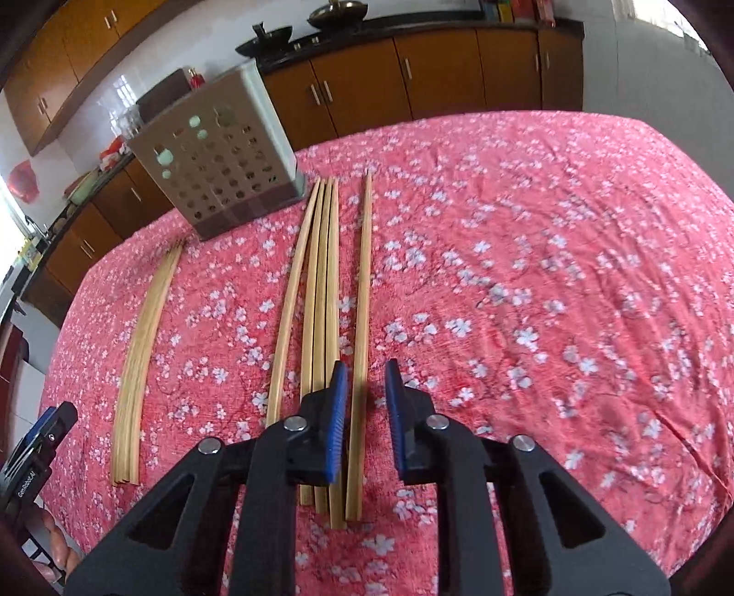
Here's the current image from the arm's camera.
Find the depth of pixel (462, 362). Around 13.1 centimetres
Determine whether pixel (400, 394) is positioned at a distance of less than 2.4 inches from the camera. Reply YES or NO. NO
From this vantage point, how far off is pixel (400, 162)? Around 25.7 centimetres
